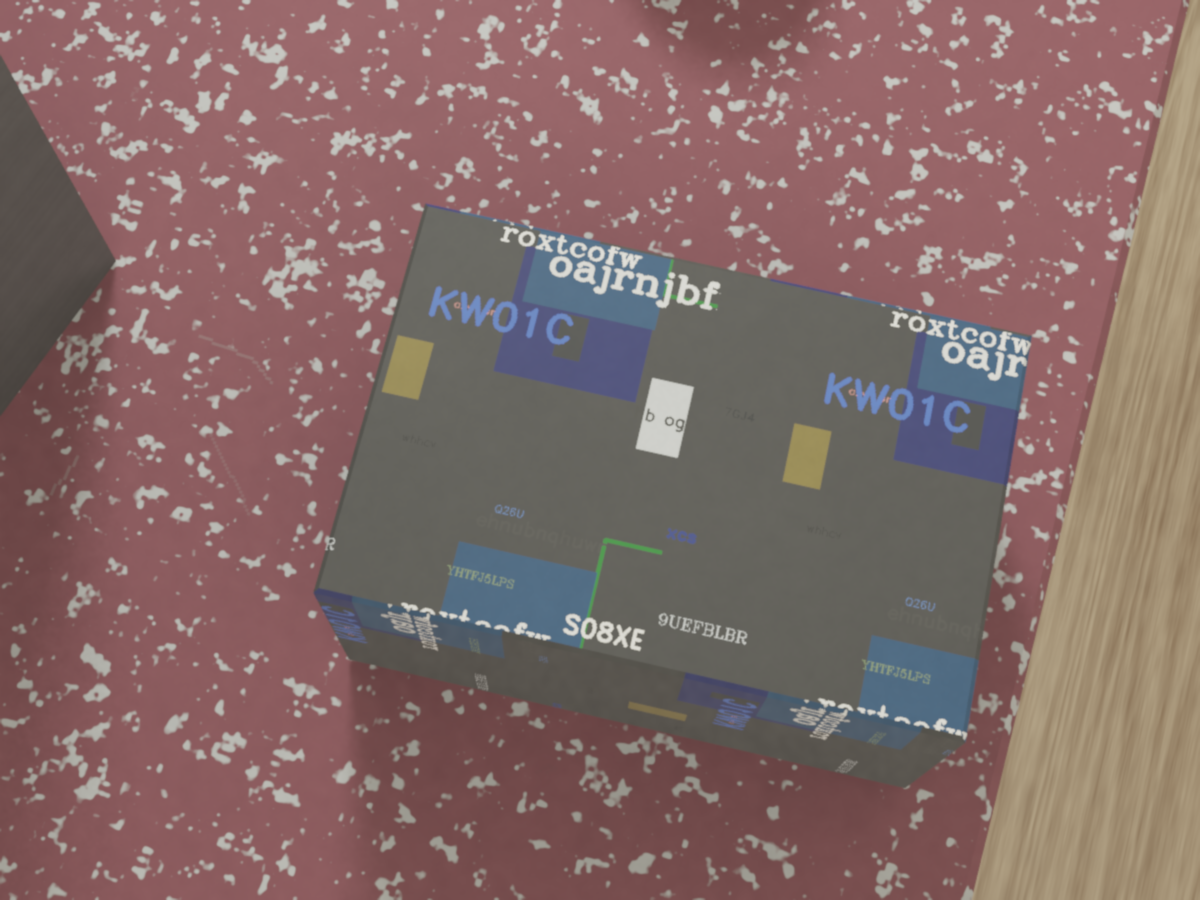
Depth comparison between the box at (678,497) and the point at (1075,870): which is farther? point at (1075,870)
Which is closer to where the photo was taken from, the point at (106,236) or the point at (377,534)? point at (377,534)
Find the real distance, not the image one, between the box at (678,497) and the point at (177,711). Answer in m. 0.105
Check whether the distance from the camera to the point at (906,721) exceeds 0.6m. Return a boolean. False
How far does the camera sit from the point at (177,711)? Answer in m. 0.326
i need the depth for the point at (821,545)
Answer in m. 0.284
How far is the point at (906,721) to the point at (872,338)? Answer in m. 0.063
